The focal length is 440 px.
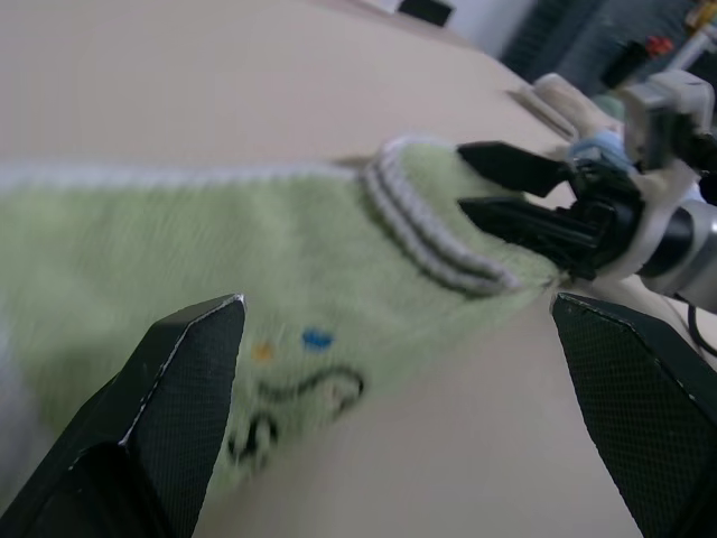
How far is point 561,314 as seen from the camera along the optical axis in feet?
0.335

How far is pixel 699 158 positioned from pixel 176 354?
26.5 cm

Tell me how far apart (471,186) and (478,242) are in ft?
0.180

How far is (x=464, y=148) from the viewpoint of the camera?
10.97 inches

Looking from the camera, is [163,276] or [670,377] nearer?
[670,377]

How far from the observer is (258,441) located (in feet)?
0.379

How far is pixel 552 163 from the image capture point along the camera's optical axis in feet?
0.930

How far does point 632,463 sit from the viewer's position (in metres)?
0.072

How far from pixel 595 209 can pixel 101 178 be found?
9.37 inches

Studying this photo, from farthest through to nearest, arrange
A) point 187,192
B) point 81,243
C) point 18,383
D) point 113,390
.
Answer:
point 187,192
point 81,243
point 18,383
point 113,390

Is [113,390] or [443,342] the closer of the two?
[113,390]

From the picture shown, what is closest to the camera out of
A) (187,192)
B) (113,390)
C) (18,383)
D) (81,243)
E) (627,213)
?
(113,390)

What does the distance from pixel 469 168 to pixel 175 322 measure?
0.781 ft

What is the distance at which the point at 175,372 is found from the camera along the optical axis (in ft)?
0.222

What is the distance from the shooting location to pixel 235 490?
108mm

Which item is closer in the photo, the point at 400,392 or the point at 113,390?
the point at 113,390

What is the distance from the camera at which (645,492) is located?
0.069 metres

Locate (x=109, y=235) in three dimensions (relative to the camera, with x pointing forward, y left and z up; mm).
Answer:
(143, 82, 11)

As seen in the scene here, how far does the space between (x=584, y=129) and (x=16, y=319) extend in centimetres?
67.3

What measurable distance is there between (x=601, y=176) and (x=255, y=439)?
0.782 ft

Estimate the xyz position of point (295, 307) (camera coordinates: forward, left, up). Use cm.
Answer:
(15.2, 2.2, -1.3)

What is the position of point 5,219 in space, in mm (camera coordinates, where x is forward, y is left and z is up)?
(131, 107, 15)

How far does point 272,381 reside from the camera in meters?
0.129
